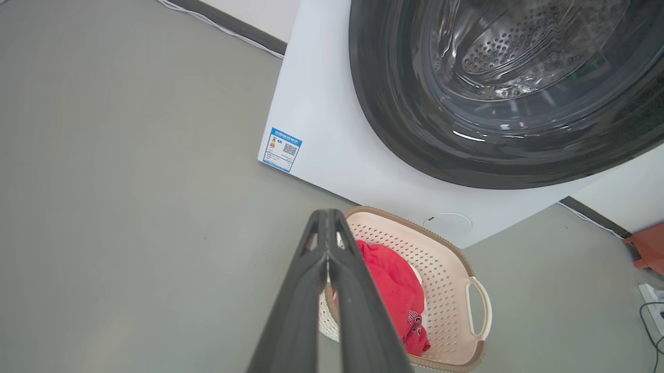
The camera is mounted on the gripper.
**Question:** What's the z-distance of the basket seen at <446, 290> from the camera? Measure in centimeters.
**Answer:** around 50.6cm

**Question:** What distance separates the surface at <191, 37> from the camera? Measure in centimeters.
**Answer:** around 78.8cm

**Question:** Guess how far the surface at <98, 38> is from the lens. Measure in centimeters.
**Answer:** around 64.9cm

